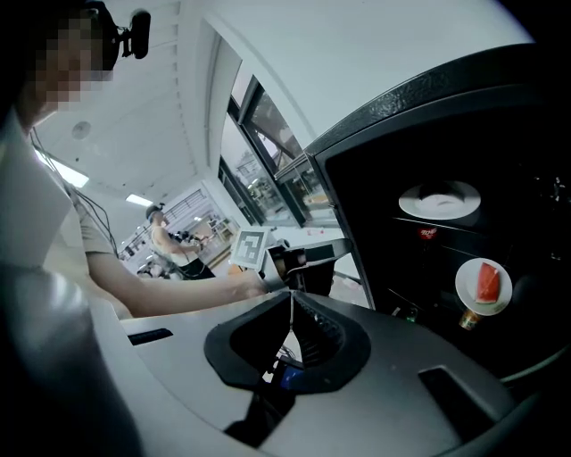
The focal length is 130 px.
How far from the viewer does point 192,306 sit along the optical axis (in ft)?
0.625

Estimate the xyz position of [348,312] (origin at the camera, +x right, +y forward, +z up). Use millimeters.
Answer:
(32, 67, -49)

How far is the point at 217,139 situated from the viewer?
6.009ft

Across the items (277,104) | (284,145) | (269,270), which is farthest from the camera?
(284,145)

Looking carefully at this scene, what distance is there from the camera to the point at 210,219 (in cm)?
417.9

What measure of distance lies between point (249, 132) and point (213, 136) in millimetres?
1138

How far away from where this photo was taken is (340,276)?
3.855ft

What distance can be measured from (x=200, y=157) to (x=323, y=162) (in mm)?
3851

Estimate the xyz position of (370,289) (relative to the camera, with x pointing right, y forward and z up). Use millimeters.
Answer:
(197, 295, -156)

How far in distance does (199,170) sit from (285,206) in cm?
359.1

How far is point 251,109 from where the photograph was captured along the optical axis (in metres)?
1.045

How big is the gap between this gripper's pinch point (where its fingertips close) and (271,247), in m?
0.088

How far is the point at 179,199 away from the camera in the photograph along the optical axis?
3.667 meters

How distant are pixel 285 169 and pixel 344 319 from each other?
1.361m

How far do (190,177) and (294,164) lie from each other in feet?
13.323

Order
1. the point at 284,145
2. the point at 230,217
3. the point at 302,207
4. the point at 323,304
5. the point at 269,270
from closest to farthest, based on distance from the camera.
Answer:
the point at 323,304 < the point at 269,270 < the point at 284,145 < the point at 302,207 < the point at 230,217

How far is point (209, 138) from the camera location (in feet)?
6.772

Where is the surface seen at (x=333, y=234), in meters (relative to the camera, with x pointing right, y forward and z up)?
(0.382, 1.231, -0.062)

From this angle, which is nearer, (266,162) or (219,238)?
(266,162)

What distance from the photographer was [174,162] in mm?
2364

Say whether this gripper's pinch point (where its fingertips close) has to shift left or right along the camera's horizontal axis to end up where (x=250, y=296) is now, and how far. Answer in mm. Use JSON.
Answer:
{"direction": "left", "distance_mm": 61}

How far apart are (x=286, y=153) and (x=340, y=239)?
134.1cm

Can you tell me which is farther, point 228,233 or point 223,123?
point 228,233

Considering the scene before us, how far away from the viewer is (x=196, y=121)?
1.602m

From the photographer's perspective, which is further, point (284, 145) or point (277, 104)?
point (284, 145)

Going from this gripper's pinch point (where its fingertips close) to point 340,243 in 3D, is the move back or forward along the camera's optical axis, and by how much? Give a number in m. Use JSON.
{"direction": "forward", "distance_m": 0.087}

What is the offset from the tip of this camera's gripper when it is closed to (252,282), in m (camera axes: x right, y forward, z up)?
(-0.056, 0.089, -0.032)
